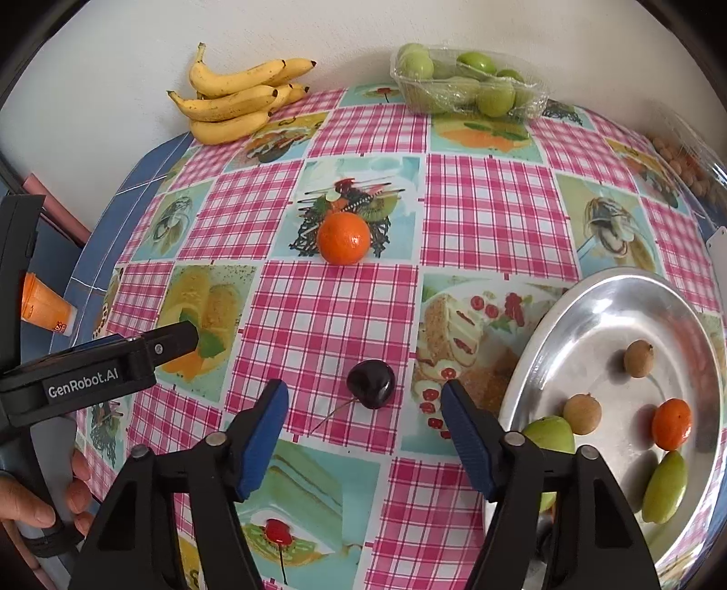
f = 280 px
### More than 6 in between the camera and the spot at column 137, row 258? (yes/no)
Yes

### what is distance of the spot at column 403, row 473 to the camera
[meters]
0.141 m

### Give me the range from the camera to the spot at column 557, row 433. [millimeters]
104 mm

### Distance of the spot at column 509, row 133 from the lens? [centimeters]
22.1 cm

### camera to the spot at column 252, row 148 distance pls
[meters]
0.298 m

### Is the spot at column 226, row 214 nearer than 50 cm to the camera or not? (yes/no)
Yes

